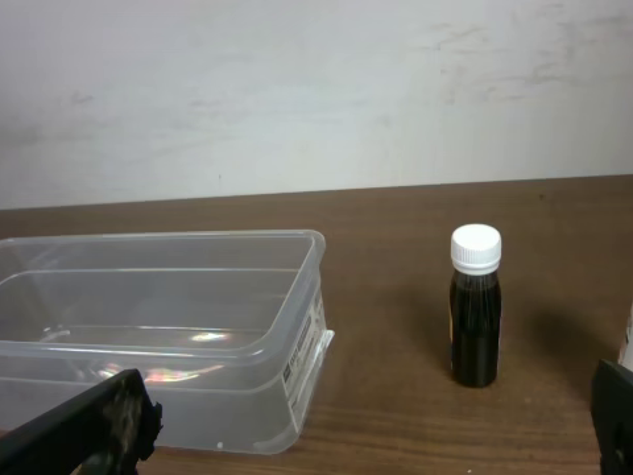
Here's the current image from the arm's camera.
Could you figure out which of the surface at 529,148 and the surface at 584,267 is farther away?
I'd go with the surface at 529,148.

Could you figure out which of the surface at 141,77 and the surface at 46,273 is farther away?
I'd go with the surface at 141,77.

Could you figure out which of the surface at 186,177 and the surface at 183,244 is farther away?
I'd go with the surface at 186,177.

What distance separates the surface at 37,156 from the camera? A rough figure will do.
The depth is 750 mm.

